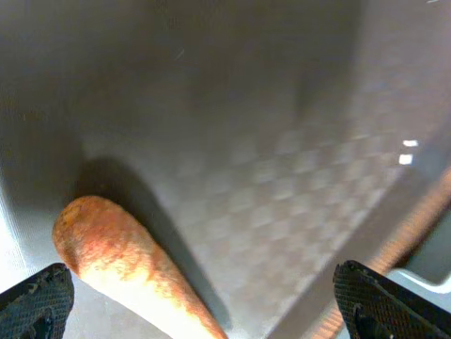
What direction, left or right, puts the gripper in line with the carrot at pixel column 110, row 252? I'm going with left.
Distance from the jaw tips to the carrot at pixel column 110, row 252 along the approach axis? Close to 1.0 centimeters.
